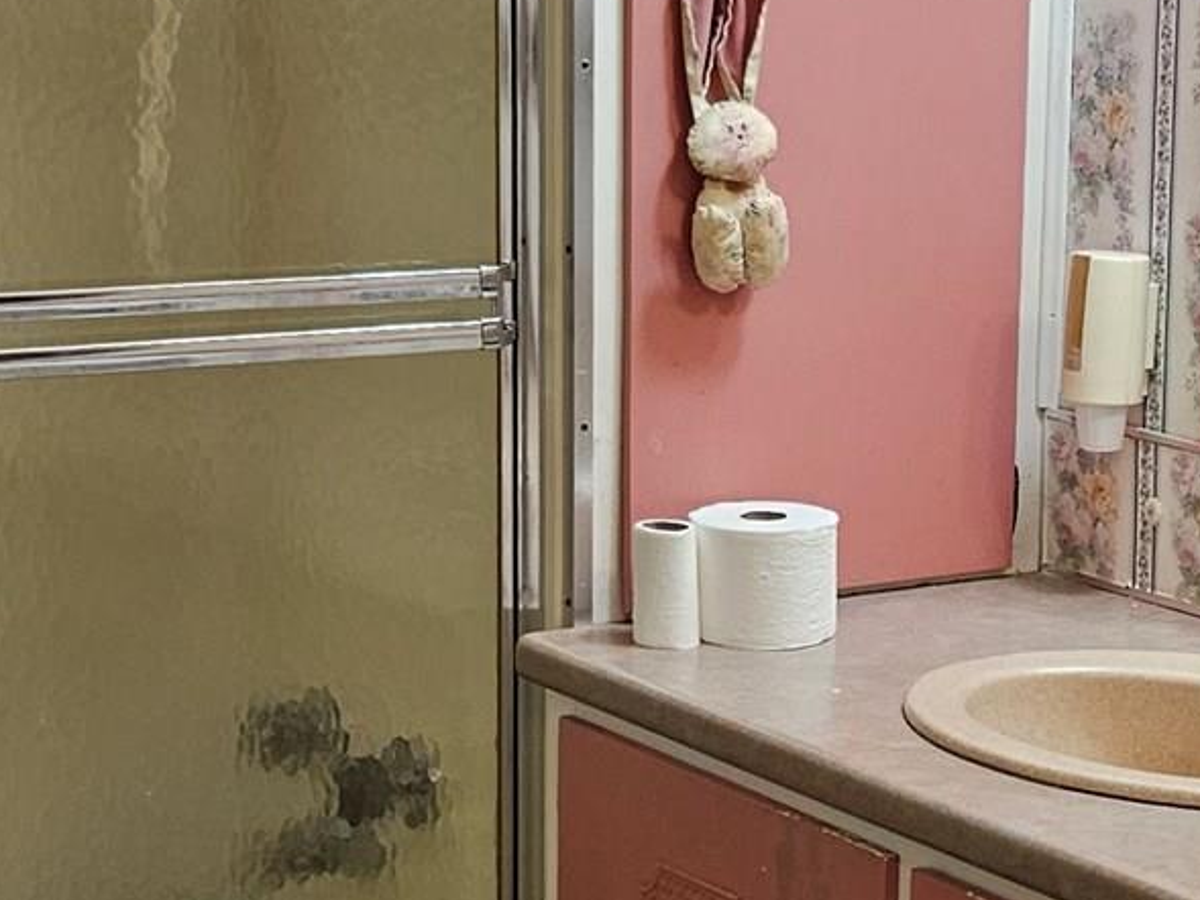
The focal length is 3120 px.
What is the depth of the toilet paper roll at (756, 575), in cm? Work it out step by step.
Endpoints: (765, 501), (765, 650)
Real size ≈ 12.8 cm
Size in pixels = 650 - 501 = 149 px
Distance = focal length × real size / size in pixels = 3120 × 12.8 / 149 = 268.0 cm
